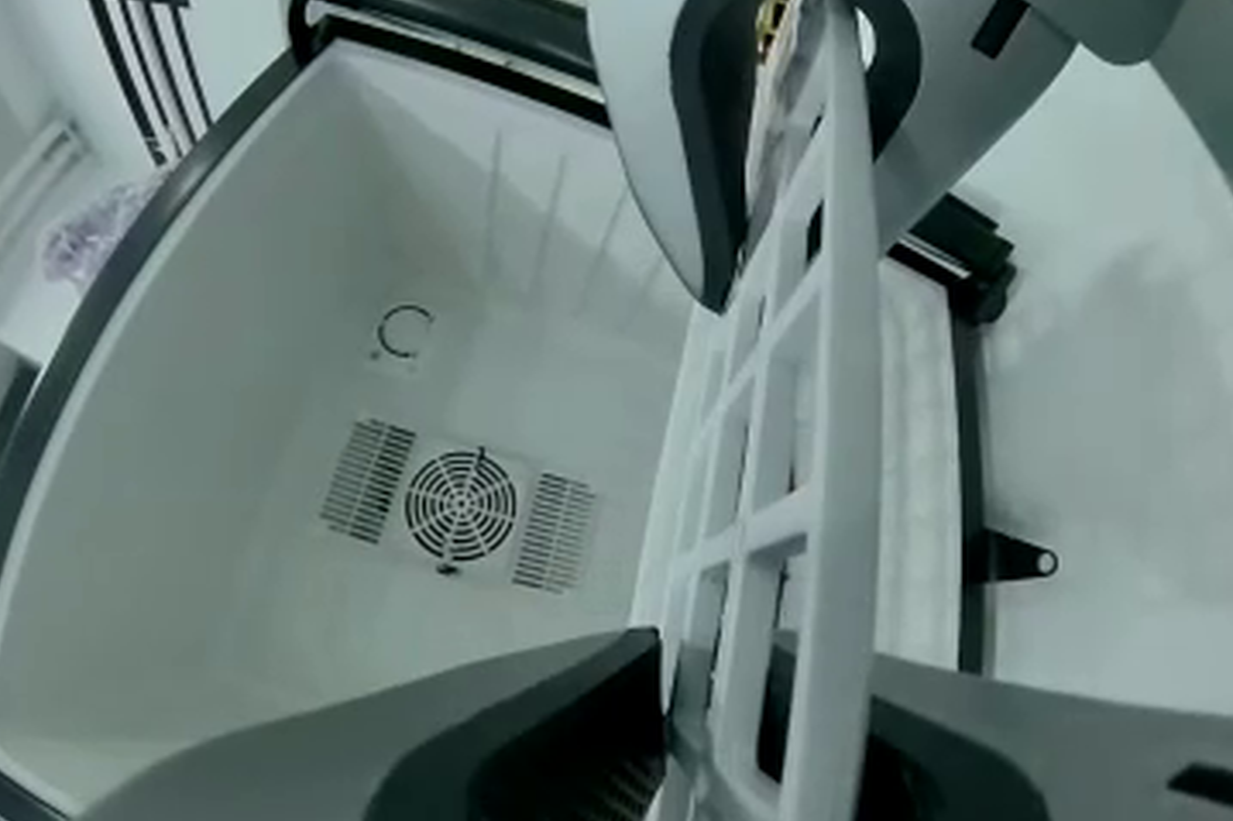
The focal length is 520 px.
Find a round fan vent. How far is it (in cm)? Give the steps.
Pixel: (455, 510)
Opposite edges: (422, 546), (500, 468)
Span in the image = sqrt((500 - 422)^2 + (546 - 468)^2) = 110 px
True span: about 8.1 cm
Distance from the camera = focal length * true span / span in the image = 520 * 8.1 / 110 = 38.3 cm
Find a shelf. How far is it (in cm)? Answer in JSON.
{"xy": [795, 510], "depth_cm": 7.8}
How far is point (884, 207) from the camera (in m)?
0.114
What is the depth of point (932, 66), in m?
0.090
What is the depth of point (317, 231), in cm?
28.0
